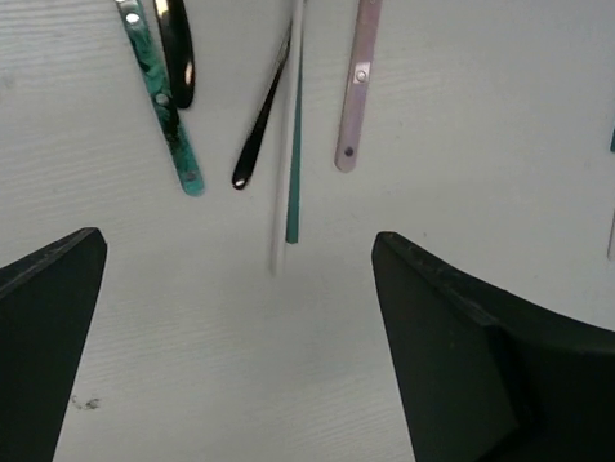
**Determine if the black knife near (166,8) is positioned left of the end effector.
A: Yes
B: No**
A: Yes

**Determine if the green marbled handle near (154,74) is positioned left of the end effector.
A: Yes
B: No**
A: Yes

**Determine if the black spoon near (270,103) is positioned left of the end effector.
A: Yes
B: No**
B: No

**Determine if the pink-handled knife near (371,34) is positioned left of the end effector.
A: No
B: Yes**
A: No

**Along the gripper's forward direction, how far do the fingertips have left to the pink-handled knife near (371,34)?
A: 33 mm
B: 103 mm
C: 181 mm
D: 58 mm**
C: 181 mm

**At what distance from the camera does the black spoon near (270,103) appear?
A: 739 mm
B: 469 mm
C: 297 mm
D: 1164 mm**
C: 297 mm

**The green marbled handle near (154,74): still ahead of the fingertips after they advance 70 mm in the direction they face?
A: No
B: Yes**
B: Yes

